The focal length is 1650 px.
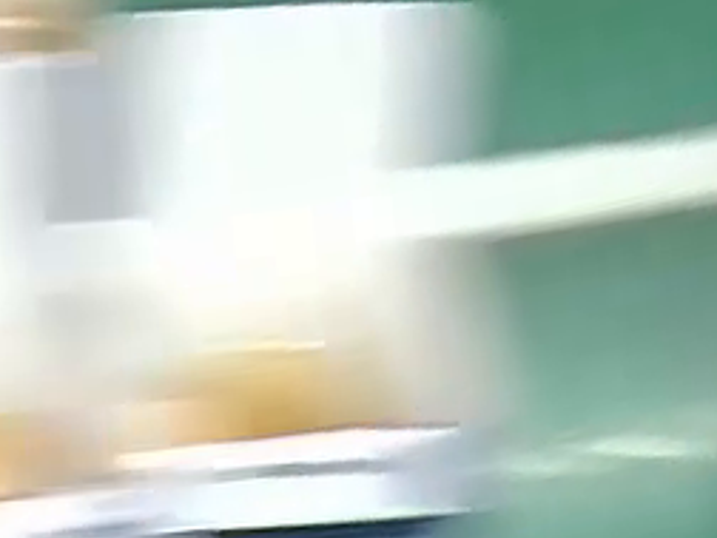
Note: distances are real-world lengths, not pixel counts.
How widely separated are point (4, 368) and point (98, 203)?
49mm

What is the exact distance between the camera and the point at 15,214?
0.41 m

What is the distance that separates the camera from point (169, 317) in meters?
0.43

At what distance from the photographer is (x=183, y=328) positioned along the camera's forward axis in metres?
0.43

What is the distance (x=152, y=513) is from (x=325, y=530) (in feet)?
0.15

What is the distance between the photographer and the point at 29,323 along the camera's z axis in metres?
0.42

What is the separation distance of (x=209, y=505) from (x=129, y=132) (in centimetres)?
9.7

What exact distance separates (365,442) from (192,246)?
0.224 ft

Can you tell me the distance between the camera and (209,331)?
0.43 m

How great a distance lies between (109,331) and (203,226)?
0.04m

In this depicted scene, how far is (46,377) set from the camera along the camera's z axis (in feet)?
1.38

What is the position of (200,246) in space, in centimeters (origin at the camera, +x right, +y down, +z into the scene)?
(-4.2, -0.6, 43.1)

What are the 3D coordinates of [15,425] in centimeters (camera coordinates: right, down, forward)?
(-8.8, 4.0, 41.7)

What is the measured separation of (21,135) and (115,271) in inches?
1.69

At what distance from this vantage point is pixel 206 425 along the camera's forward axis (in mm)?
435

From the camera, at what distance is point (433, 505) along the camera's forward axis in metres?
0.43

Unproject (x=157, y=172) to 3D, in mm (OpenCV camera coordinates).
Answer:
(-52, -25, 425)

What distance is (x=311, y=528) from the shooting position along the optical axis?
417 mm
